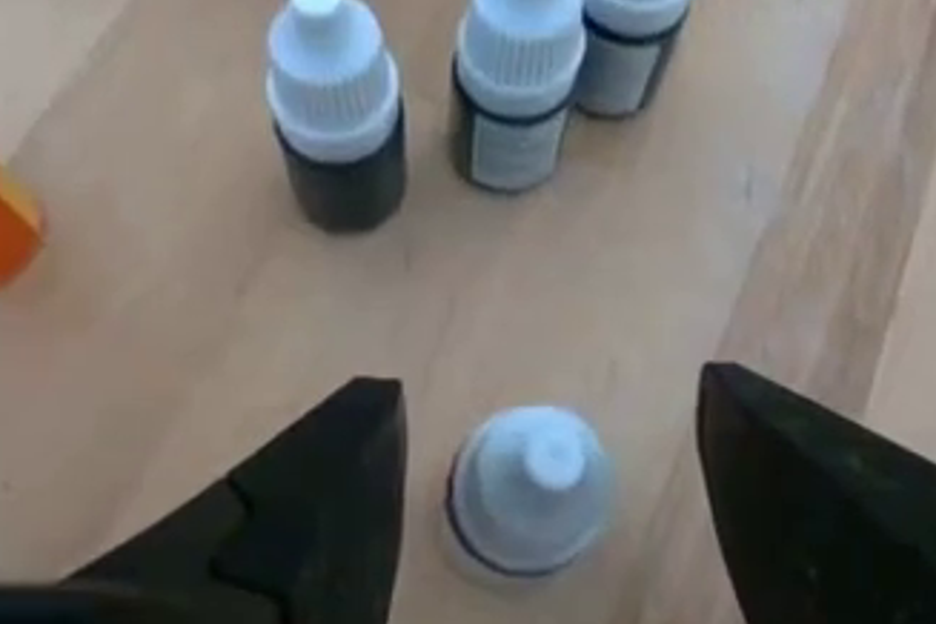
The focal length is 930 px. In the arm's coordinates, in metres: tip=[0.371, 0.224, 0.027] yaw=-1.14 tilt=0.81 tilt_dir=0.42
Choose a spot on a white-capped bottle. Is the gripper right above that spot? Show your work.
White-capped bottle: at (528, 493)
Going straight down, the gripper lands at: (554, 397)
Gap right in the image ≈ -0.004 m
Gap up in the image ≈ -0.014 m
Image right, in the arm's axes = (cos(yaw), sin(yaw)) = (cos(-1.14), sin(-1.14)) = (0.418, -0.909)
Image up, in the arm's axes = (-sin(yaw), cos(yaw)) = (0.909, 0.418)
Move = gap right * image right + gap up * image up = -0.004 * (0.418, -0.909) + (-0.014) * (0.909, 0.418) = (-0.014, -0.002) m
New position = tip + move = (0.371, 0.224) + (-0.014, -0.002) = (0.357, 0.222) m
Distance to move = sqrt((-0.014)^2 + (-0.002)^2) = 0.014 m
Lined up (within 0.02 m)? 0.014 < 0.02, so yes
